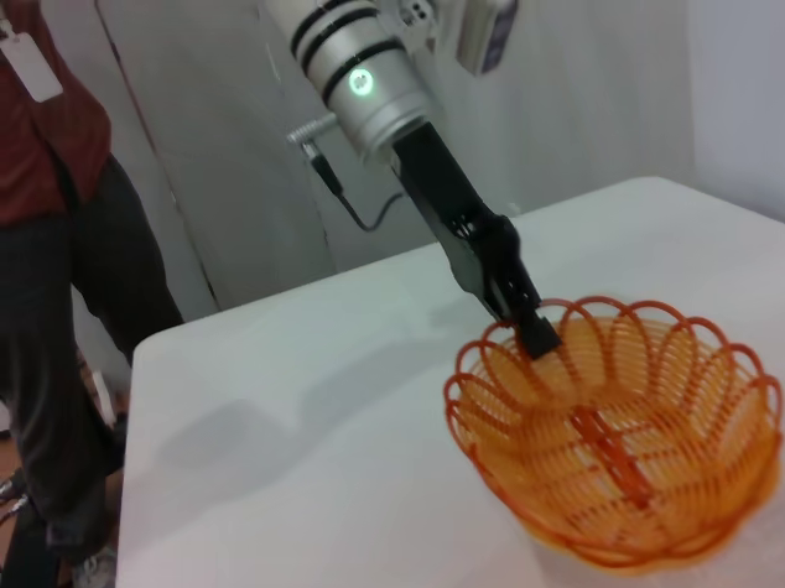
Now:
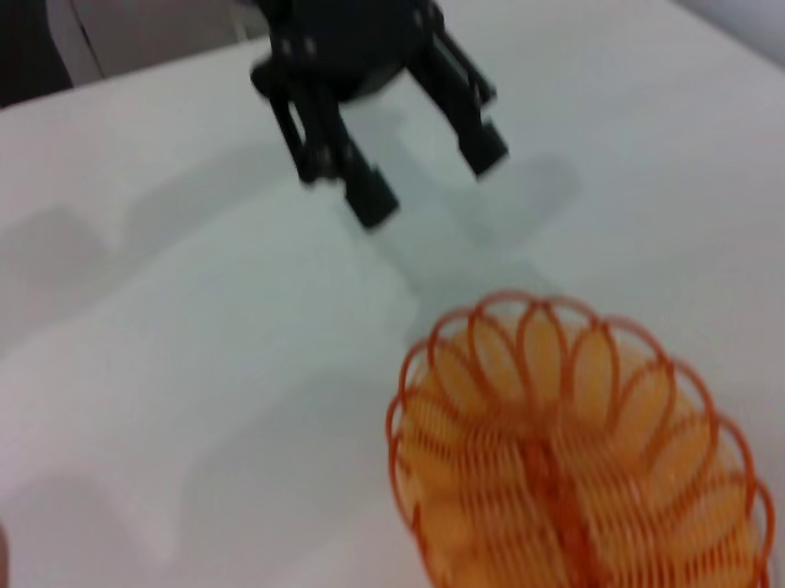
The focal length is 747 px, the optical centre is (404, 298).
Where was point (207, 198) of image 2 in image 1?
[325, 386]
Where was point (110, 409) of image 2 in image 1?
[243, 569]
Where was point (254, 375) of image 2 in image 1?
[372, 533]
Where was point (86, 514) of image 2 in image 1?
out of view
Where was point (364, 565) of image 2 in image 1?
out of view
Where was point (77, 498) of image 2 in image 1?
out of view
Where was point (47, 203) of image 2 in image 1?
[189, 401]
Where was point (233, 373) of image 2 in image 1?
[352, 532]
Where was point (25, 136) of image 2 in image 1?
[171, 350]
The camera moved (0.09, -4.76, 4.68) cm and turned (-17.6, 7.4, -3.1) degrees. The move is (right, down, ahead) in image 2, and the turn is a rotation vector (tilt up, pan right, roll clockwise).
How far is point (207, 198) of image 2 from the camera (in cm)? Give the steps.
In image 1: (325, 386)
Lens distortion: small
With the camera's turn undone = (325, 386) rotated by (17.6, -7.4, 3.1) degrees = (225, 146)
Disparity in y = 146 - 198 = -52 px
Pixels from centre = 146 - 298 = -152 px
Depth = (focal length · move down - pixels from centre · move ahead) / disparity = (747 · (-4.76) - (-152) · 4.68) / (-52) = (-3555.72 - (-711.36)) / (-52) = -2844.36 / (-52) = 54.7 cm
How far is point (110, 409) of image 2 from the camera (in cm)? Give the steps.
In image 1: (243, 569)
Lens distortion: small
With the camera's turn undone = (243, 569) rotated by (17.6, -7.4, 3.1) degrees = (143, 322)
Disparity in y = 322 - 409 = -87 px
Pixels from centre = 322 - 298 = 24 px
Depth = (focal length · move down - pixels from centre · move ahead) / disparity = (747 · (-4.76) - 24 · 4.68) / (-87) = (-3555.72 - 112.32) / (-87) = -3668.04 / (-87) = 42.2 cm
